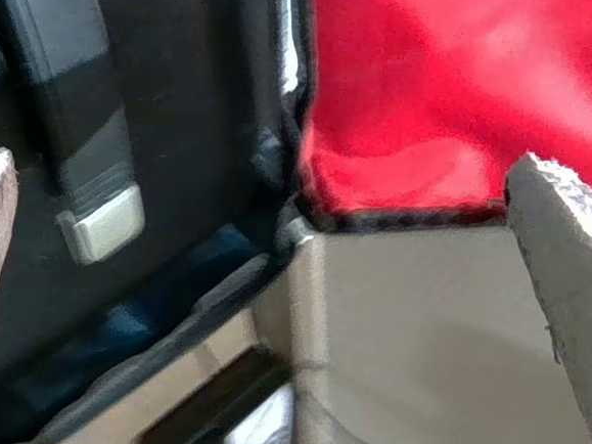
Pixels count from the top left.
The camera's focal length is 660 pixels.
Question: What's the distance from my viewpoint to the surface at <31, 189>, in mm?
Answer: 234 millimeters

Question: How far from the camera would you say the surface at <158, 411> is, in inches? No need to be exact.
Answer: 25 inches

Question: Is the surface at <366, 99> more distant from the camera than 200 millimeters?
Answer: yes

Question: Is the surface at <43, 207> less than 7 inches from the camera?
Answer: no

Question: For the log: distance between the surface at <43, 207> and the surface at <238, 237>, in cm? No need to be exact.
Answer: 10 centimeters

